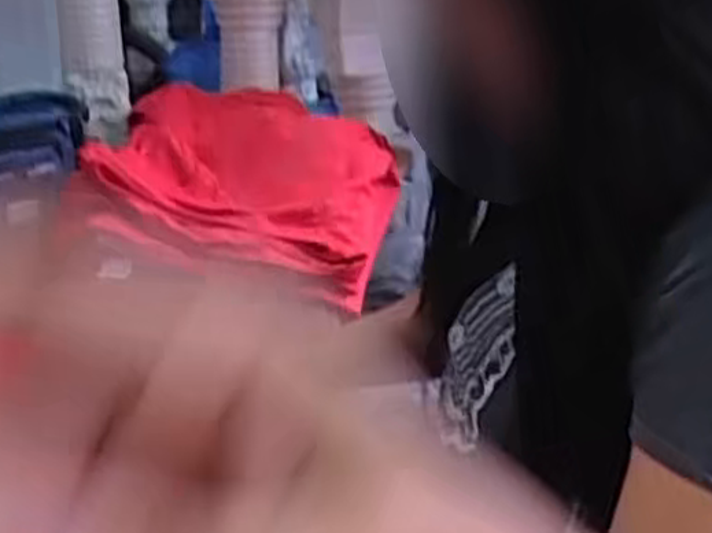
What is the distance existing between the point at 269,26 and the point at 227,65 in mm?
149

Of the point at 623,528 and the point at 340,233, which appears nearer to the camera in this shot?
the point at 623,528

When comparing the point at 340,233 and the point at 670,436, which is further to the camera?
the point at 340,233

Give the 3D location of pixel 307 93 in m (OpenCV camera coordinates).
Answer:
(-0.124, -0.442, 2.649)

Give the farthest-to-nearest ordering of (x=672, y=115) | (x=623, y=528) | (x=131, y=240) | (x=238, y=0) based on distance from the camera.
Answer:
(x=238, y=0)
(x=131, y=240)
(x=672, y=115)
(x=623, y=528)

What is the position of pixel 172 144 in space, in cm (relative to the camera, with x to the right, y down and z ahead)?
(-23.1, -15.4, 129.0)

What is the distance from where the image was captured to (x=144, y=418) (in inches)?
5.98

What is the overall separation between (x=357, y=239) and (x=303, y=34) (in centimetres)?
143.1

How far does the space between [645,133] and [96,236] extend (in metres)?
0.64

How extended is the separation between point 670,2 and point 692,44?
4.0cm

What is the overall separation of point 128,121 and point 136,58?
4.232ft

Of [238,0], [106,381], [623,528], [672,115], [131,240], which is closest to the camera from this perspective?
[106,381]

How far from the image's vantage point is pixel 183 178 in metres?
1.20

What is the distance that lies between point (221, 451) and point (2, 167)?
3.353 feet

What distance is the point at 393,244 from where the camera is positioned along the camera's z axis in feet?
4.42

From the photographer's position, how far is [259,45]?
1.56m

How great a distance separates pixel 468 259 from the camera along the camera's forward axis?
2.435 ft

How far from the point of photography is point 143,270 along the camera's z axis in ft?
3.40

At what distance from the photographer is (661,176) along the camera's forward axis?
60.8 centimetres

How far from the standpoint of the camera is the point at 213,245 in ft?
3.51

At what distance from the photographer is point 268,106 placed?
53.80 inches

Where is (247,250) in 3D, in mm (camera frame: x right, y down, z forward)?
(-111, -17, 1055)

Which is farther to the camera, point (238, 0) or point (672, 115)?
point (238, 0)
